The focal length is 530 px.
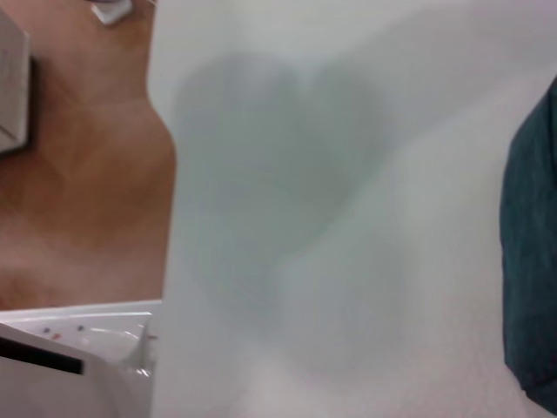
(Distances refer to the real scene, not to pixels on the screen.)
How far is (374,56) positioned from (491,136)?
0.321ft

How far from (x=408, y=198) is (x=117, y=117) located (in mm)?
1191

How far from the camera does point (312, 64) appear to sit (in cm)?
37.7

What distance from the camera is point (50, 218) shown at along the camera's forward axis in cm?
130.7

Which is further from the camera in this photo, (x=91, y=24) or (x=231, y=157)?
(x=91, y=24)

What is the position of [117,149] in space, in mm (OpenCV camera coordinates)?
(-422, -156, 1343)

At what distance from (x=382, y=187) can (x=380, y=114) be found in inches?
2.10

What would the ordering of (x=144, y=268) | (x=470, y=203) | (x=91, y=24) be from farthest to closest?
(x=91, y=24)
(x=144, y=268)
(x=470, y=203)

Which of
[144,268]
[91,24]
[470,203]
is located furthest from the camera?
[91,24]

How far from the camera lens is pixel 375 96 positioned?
14.19 inches

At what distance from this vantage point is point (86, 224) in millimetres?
1281

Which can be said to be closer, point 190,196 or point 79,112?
point 190,196

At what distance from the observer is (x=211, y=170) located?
1.186 ft

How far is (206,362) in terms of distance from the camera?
1.045 ft

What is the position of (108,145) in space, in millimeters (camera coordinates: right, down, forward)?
(-450, -166, 1354)

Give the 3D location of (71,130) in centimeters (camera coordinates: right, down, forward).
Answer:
(-55.9, -21.2, 139.6)

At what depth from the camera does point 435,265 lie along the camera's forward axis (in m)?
0.32

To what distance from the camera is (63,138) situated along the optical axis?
139.3cm

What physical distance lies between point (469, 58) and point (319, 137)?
0.378 feet

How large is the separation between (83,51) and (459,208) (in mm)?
1409

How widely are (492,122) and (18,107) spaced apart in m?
1.35

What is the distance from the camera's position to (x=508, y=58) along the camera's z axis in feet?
1.17

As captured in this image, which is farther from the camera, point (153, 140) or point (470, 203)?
point (153, 140)
